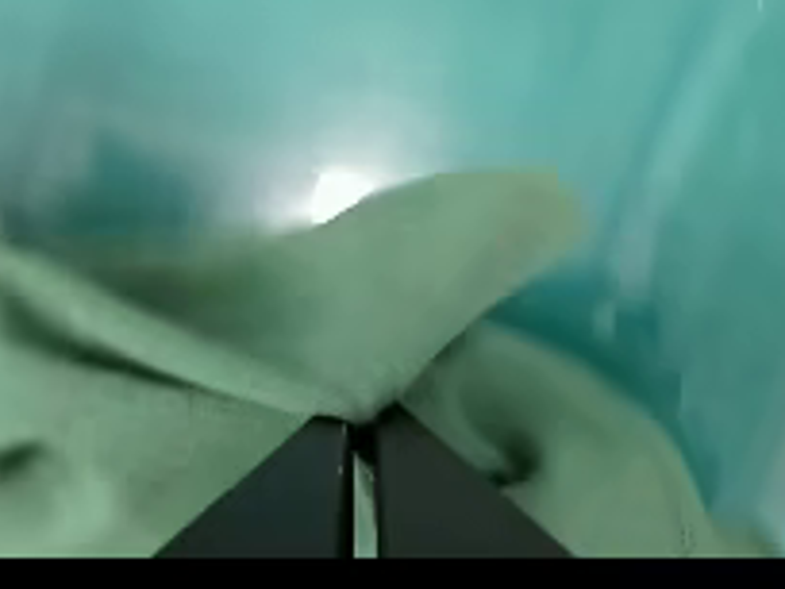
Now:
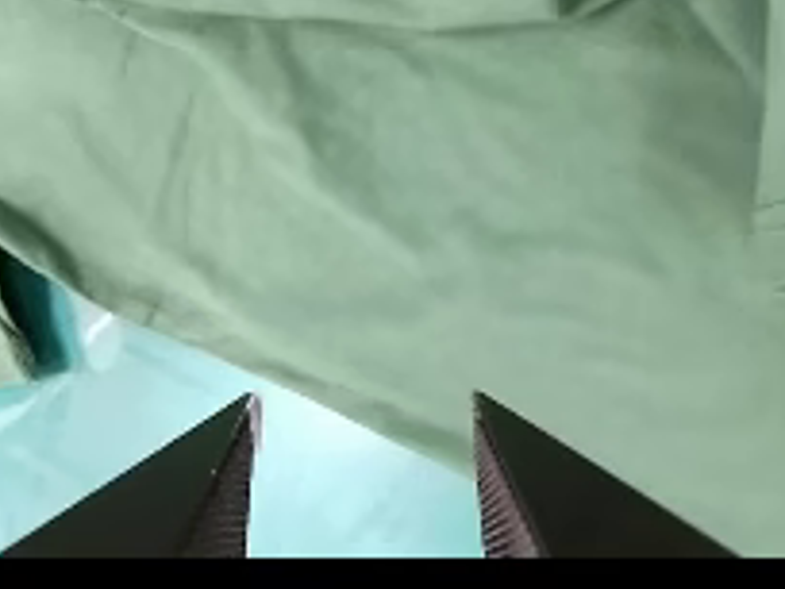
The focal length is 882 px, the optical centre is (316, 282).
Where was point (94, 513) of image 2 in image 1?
on the gripper
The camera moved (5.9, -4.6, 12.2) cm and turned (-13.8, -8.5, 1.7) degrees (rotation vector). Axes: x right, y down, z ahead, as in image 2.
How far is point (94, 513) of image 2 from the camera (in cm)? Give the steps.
Match in image 1: it moves with the camera, so can't triangulate
Estimated depth ≈ 11.7 cm
